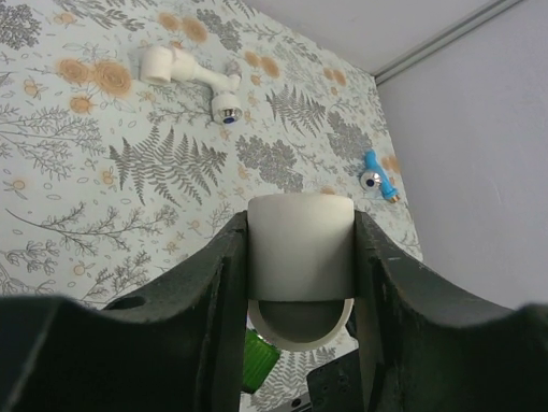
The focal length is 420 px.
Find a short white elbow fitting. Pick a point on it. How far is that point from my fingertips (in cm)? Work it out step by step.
Where the fingertips would meet: pixel (303, 225), depth ≈ 14.9 cm
Short white elbow fitting: pixel (301, 293), depth ≈ 12.4 cm
Forward = object depth − fingertip depth = 12.4 − 14.9 = -2.5 cm
Right of the fingertips ≈ 0.0 cm
Down from the fingertips ≈ 1.6 cm
Total distance = √(forward² + right² + down²) = √((-2.5)² + 0.0² + 1.6²) = 3.0 cm
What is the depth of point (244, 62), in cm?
65.7
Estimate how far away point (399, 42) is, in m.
0.933
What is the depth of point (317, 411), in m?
0.217
